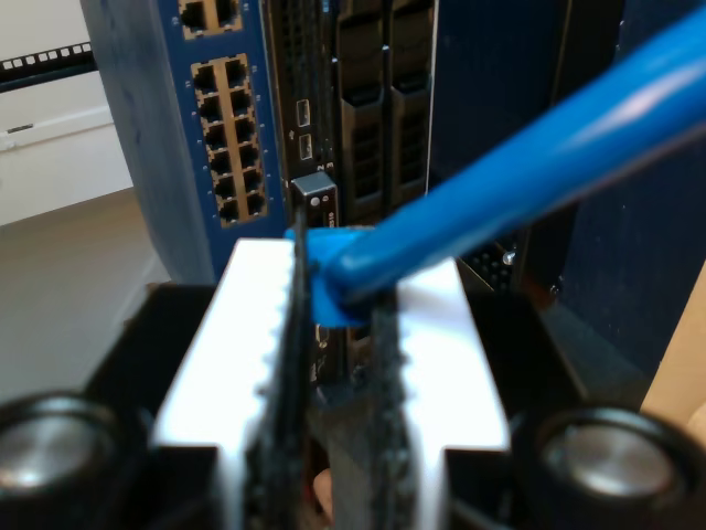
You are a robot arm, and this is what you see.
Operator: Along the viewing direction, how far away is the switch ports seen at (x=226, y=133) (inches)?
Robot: Its depth is about 13.3 inches.
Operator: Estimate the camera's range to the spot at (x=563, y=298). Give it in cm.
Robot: It's about 56.7 centimeters away.
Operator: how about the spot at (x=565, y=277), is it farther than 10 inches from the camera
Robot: Yep
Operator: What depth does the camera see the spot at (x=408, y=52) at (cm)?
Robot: 34.0 centimeters from the camera.
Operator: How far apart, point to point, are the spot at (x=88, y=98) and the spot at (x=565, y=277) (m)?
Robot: Looks like 1.995 meters.
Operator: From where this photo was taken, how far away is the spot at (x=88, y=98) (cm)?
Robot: About 217.2 centimeters from the camera.
